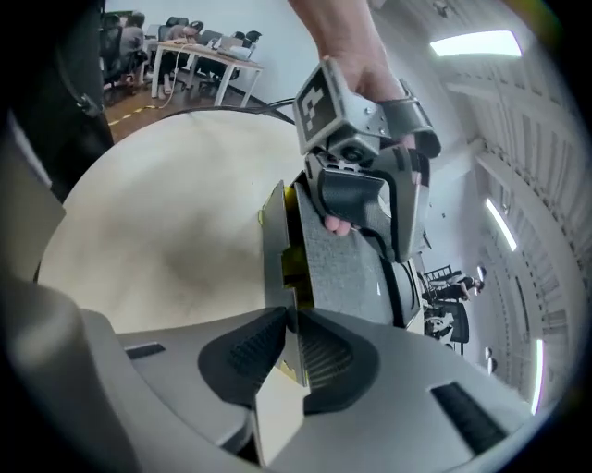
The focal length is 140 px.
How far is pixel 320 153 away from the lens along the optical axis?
0.398ft

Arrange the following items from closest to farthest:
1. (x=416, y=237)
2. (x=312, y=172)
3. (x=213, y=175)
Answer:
1. (x=416, y=237)
2. (x=312, y=172)
3. (x=213, y=175)

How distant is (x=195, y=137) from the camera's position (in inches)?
6.54

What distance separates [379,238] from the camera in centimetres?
12.8

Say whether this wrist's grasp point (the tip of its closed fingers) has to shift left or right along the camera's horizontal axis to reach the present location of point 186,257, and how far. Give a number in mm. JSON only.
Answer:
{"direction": "left", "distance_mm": 97}

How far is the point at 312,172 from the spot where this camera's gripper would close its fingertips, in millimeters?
120

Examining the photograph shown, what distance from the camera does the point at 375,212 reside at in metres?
0.135

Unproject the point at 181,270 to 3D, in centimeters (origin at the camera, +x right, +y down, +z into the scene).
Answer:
(-10.5, 3.4, 10.5)

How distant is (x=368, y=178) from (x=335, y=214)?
5.9cm

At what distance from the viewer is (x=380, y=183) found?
0.142 m

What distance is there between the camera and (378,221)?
13.2cm

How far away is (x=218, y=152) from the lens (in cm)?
18.0

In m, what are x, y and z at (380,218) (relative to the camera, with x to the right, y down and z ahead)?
(0.091, -0.016, 0.133)

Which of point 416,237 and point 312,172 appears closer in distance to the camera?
point 416,237

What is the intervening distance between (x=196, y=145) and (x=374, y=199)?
0.256m

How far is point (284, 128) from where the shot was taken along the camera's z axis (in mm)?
333

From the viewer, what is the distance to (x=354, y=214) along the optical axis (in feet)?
0.432

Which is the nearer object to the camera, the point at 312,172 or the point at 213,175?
the point at 312,172

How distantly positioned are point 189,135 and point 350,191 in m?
0.254

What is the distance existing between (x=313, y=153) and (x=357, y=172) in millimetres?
50

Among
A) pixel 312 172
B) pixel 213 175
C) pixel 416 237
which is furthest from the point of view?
pixel 213 175

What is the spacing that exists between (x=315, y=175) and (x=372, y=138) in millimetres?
60

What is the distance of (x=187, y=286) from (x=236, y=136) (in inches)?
10.05

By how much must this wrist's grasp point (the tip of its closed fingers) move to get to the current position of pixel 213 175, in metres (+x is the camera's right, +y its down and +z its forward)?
(-0.103, -0.132, 0.057)

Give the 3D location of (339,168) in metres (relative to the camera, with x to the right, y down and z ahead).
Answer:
(0.044, -0.064, 0.125)
